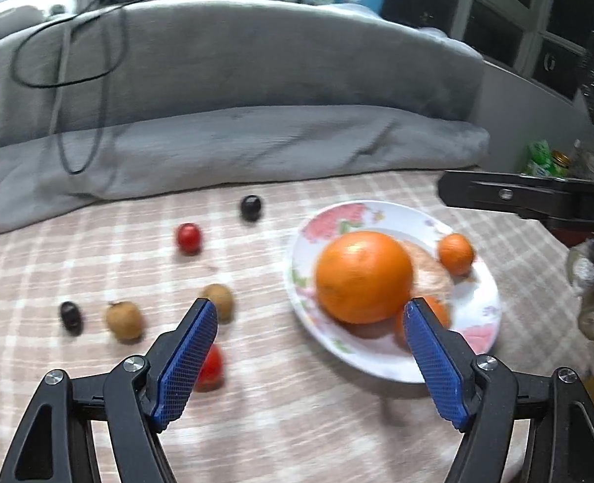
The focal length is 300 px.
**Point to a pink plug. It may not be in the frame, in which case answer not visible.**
not visible

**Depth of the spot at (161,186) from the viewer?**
293 millimetres

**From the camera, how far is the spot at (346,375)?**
190 millimetres

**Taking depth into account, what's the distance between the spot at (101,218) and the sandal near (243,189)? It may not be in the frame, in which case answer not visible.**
not visible

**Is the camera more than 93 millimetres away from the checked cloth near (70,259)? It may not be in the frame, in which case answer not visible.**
Yep

